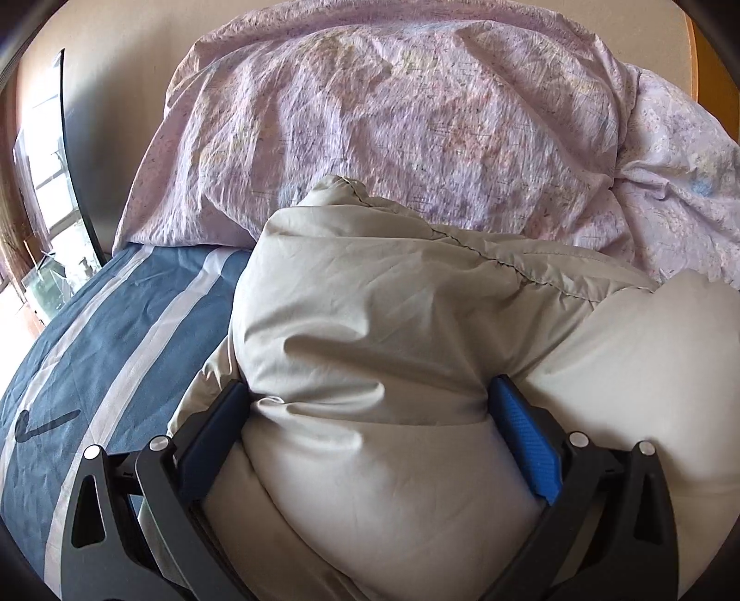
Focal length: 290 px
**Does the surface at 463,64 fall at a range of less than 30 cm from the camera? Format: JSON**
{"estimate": true}

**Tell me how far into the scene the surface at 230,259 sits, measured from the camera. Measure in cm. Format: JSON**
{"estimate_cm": 24.3}

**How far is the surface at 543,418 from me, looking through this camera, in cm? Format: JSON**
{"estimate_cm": 7.5}

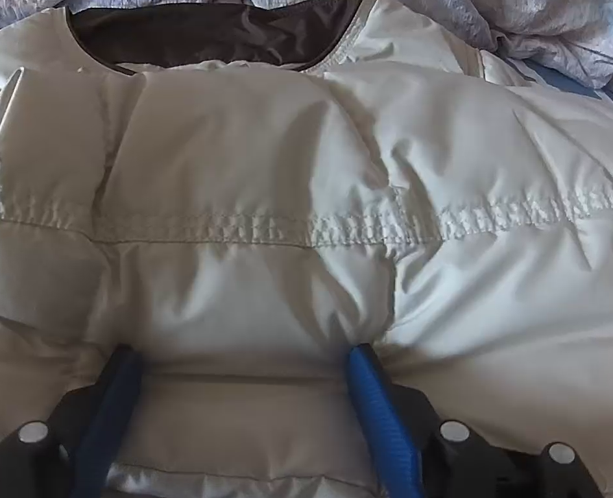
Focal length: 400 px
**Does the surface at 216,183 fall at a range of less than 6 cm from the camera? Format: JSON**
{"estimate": false}

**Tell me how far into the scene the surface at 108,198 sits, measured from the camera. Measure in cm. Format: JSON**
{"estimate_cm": 10.1}

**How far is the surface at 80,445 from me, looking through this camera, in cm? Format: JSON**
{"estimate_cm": 6.2}

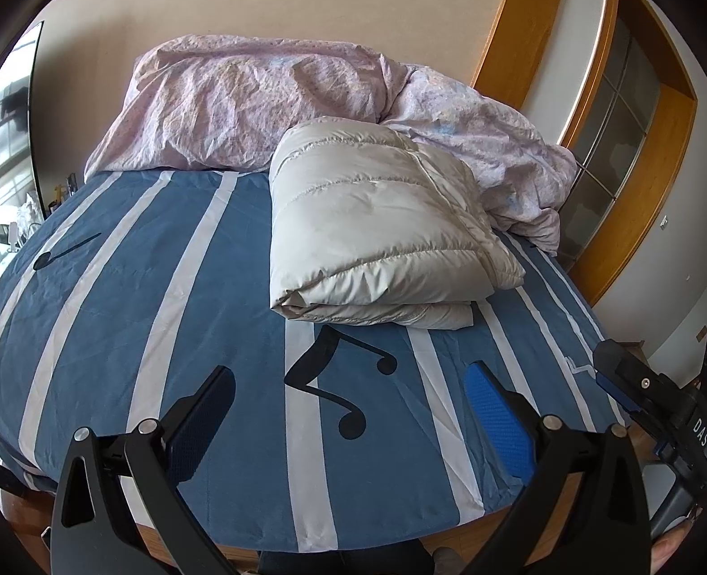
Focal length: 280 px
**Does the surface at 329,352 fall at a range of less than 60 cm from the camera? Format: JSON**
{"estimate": true}

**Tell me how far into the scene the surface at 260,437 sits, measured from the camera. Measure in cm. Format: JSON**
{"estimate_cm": 17.8}

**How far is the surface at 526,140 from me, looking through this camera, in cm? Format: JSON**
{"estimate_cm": 50.3}

